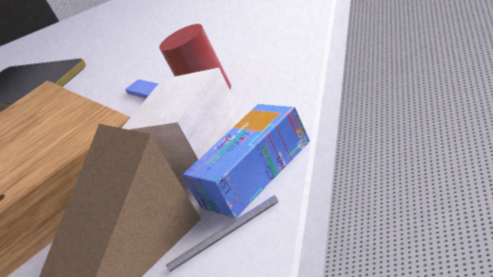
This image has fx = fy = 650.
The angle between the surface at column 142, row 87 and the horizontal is 1°.
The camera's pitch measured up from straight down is 62°.
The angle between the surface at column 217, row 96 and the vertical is 0°.
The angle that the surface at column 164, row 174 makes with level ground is 90°.
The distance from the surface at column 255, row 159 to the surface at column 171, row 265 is 6.6 cm.
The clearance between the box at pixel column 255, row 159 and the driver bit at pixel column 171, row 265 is 0.4 cm.
